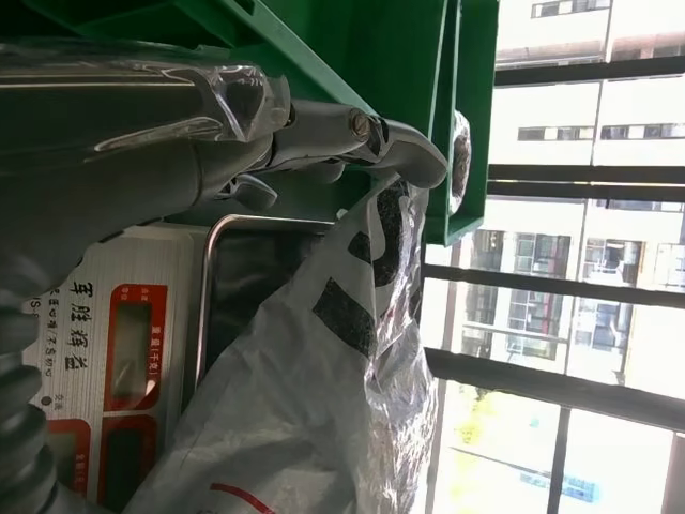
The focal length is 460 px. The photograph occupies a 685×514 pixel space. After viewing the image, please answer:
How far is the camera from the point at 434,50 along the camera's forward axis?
15.72 inches

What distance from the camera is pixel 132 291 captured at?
0.201 m

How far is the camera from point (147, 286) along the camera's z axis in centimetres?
20.4

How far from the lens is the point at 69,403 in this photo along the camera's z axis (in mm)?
190

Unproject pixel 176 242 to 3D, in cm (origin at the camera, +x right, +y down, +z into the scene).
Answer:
(-7.7, -0.7, 20.8)

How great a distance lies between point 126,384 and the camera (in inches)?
8.03

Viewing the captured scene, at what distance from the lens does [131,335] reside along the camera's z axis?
0.203 metres

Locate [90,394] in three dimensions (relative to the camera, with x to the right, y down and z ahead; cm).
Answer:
(-11.0, 6.0, 19.5)

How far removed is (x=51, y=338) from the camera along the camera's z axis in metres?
0.183

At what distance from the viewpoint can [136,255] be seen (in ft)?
0.655

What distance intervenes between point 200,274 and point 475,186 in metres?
0.492

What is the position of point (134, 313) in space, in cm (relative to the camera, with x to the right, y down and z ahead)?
(-9.4, 2.5, 20.2)

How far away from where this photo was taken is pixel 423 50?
405mm
